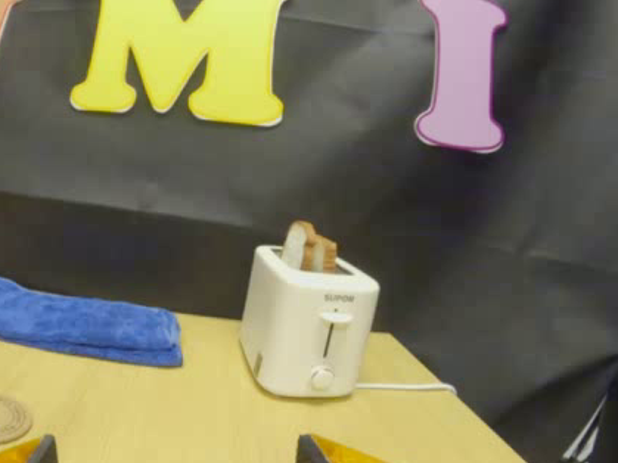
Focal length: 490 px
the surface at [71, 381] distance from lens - 17.9 in
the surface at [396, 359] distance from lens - 26.5 in
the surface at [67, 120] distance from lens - 27.3 in
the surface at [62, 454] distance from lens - 12.6 in
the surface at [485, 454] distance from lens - 16.9 in
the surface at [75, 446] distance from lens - 13.3 in
